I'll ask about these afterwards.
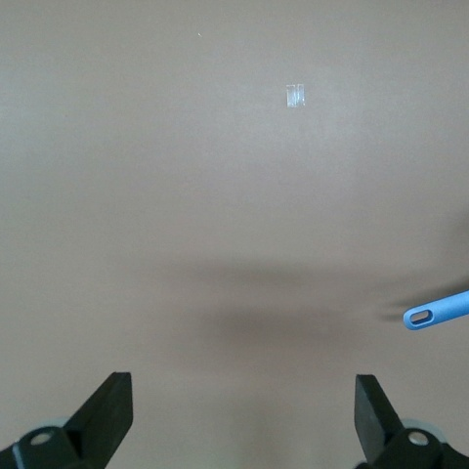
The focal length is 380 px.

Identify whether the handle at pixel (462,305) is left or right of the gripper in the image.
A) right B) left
A)
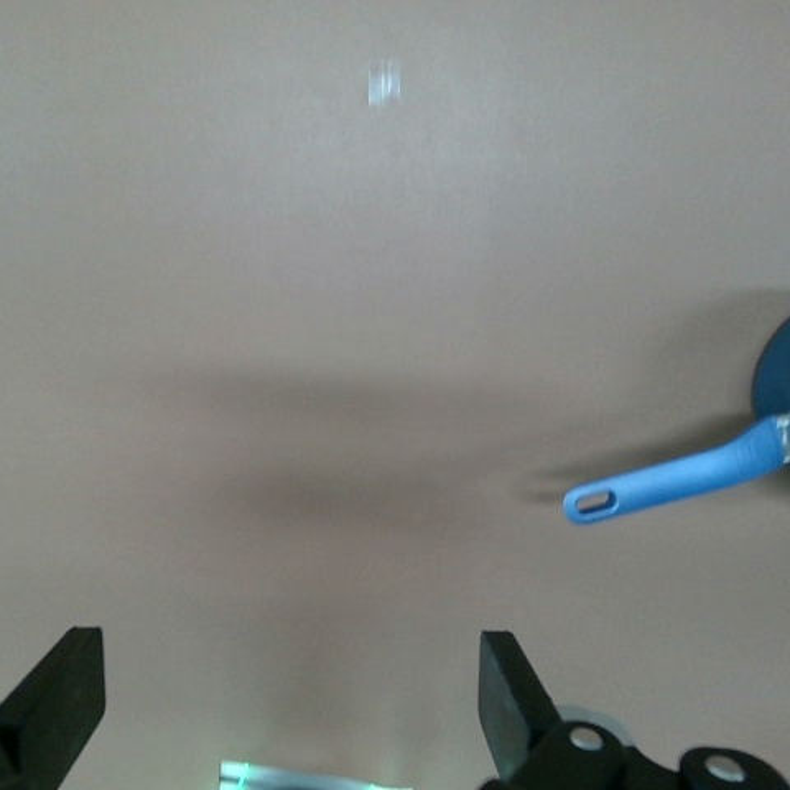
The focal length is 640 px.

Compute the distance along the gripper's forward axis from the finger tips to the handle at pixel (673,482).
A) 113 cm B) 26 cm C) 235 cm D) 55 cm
B)
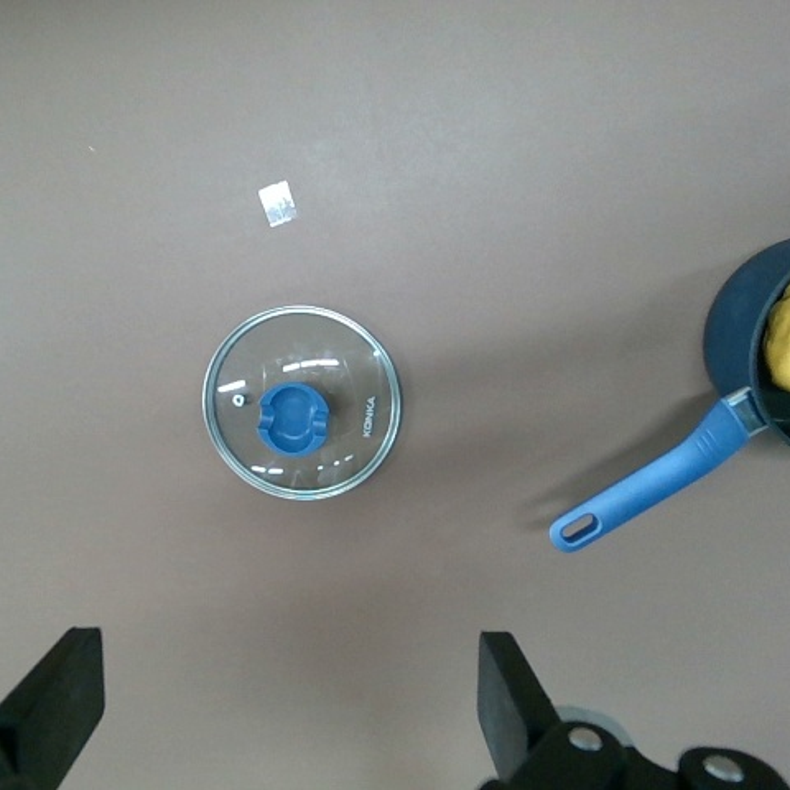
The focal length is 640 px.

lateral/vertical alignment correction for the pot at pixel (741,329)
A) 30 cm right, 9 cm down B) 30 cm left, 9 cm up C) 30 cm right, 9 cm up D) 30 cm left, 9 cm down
C)
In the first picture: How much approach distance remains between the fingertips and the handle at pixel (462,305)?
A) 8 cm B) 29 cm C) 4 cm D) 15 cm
B)
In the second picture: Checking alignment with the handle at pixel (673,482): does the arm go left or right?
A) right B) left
A)
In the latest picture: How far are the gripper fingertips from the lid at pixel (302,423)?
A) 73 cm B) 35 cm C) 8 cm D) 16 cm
B)
